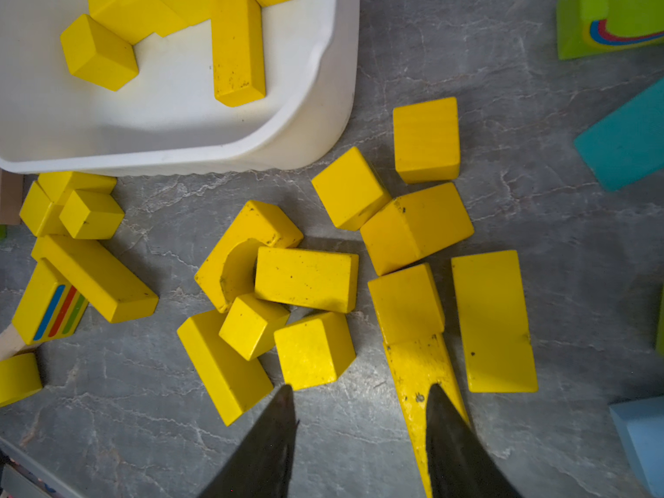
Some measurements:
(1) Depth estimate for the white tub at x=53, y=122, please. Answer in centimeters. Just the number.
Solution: 21.1
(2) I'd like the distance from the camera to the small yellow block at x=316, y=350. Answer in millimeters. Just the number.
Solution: 148
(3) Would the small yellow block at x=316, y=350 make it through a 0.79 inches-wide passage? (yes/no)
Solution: No.
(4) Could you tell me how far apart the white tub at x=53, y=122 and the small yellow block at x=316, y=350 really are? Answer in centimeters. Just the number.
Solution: 24.4
